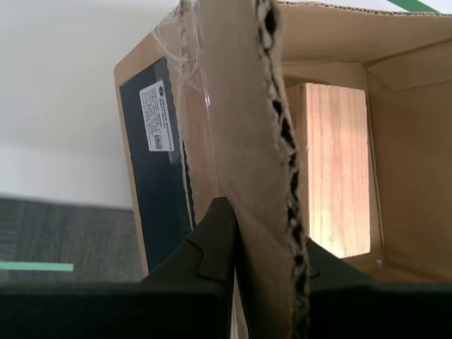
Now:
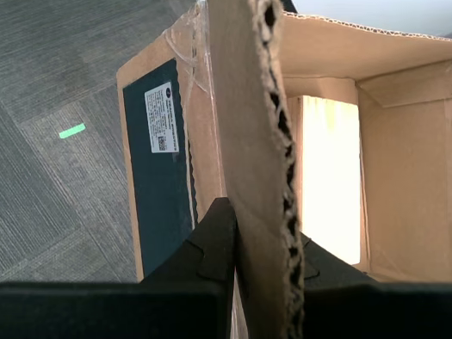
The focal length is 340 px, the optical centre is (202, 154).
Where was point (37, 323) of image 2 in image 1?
on the gripper
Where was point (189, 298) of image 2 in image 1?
on the gripper
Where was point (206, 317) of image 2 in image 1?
on the gripper
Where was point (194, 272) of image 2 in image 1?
on the gripper
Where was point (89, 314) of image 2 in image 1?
on the gripper
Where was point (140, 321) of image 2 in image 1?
on the gripper
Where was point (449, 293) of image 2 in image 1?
on the gripper
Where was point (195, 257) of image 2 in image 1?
on the gripper
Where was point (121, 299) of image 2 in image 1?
on the gripper
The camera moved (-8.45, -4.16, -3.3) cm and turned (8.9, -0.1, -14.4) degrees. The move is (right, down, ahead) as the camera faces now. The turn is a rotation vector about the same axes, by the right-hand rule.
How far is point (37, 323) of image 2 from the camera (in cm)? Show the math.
In image 1: it moves with the camera, so can't triangulate
Depth by eye ≈ 3.4 cm
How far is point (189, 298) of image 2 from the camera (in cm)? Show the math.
In image 1: it moves with the camera, so can't triangulate
Depth by eye ≈ 3.3 cm
